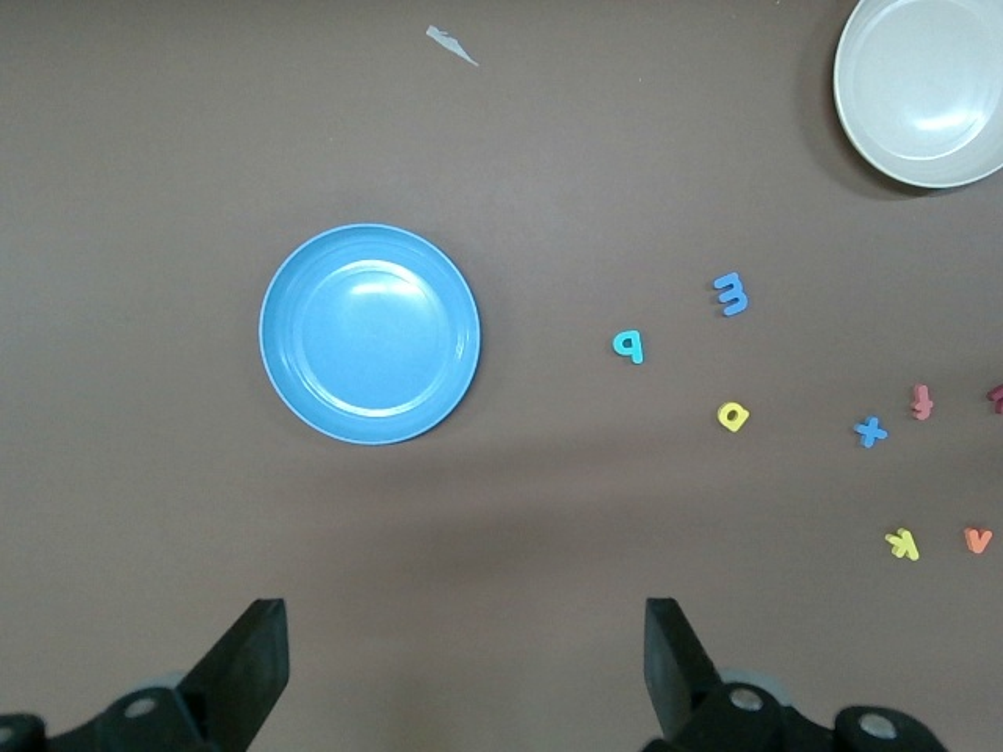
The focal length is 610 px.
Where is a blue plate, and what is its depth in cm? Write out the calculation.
Location: (370, 325)
Edges: (369, 224), (369, 444)
Apparent span = 444 − 224 = 220 px
True span ≈ 19.7 cm
Depth = focal length × true span ÷ apparent span = 610 × 19.7 ÷ 220 = 54.6 cm
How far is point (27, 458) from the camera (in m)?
0.572
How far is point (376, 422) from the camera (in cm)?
56.2
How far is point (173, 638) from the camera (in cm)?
59.3
